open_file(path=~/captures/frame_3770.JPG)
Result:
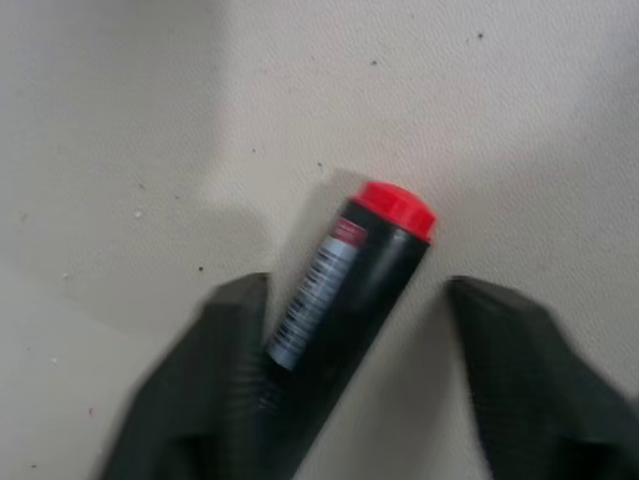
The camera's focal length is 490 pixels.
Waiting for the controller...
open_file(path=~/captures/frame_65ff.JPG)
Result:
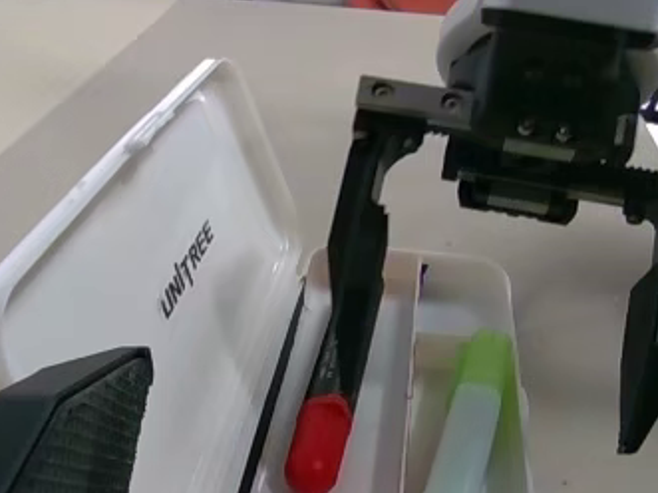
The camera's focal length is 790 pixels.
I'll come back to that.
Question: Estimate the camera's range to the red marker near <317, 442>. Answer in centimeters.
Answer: 23.6

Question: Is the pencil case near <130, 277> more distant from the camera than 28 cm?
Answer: no

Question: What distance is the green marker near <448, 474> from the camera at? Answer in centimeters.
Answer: 22.9

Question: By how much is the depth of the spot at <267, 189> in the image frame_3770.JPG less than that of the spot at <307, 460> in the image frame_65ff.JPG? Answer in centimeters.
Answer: 12.7

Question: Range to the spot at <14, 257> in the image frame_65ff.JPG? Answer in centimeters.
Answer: 16.1

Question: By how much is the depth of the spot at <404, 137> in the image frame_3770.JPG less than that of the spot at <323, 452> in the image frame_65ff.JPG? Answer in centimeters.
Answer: 13.4

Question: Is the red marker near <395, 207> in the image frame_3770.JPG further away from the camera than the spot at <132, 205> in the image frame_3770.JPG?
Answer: no

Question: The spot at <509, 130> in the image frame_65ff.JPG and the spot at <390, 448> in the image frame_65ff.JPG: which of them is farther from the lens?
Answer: spot at <390, 448> in the image frame_65ff.JPG

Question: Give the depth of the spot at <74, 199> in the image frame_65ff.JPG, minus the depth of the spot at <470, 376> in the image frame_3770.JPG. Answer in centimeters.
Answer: 9.4

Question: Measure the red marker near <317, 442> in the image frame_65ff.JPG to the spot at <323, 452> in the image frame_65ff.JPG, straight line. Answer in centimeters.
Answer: 0.4

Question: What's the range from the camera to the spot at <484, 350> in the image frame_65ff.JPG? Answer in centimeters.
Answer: 27.7

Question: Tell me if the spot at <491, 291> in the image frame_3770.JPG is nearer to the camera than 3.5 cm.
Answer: no

